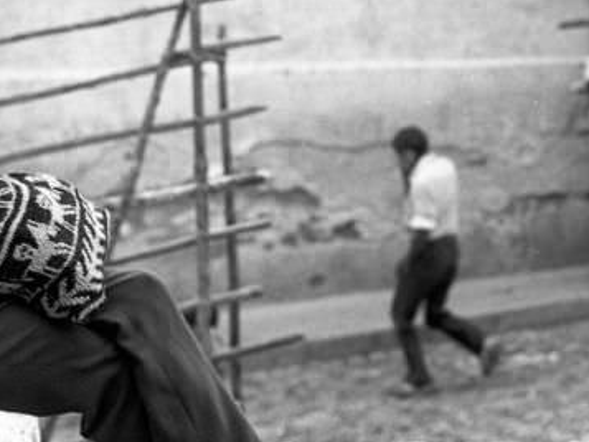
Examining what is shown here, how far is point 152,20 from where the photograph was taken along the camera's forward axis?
1025 centimetres

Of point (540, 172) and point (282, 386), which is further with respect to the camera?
point (540, 172)

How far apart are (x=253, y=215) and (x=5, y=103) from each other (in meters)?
3.53

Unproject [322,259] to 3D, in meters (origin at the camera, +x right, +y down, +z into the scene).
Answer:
(0.16, 0.23, 10.53)

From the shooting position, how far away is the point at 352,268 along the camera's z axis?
34.7ft

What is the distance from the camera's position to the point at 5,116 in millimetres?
10354

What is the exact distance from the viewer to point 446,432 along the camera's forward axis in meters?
8.12

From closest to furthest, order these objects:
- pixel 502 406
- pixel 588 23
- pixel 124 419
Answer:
1. pixel 124 419
2. pixel 502 406
3. pixel 588 23

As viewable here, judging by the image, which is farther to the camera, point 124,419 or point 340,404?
point 340,404

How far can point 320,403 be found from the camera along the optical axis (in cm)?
875

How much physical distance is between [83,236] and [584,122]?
774 cm

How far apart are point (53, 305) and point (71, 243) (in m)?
0.11

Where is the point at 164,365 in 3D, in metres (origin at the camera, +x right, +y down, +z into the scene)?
(-0.23, 0.25, 3.15)

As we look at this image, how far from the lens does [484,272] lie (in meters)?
10.7

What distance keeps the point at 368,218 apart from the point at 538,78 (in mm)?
1286

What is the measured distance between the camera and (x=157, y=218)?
10290 mm

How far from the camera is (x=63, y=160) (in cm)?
1022

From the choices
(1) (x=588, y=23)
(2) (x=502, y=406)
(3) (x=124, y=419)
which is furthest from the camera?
(1) (x=588, y=23)

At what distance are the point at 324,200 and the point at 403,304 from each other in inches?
62.2

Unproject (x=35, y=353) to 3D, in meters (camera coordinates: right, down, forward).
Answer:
(-0.45, 0.23, 3.14)

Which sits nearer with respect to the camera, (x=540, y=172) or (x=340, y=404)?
(x=340, y=404)

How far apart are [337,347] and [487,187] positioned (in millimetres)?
1661

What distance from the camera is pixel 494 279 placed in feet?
34.9
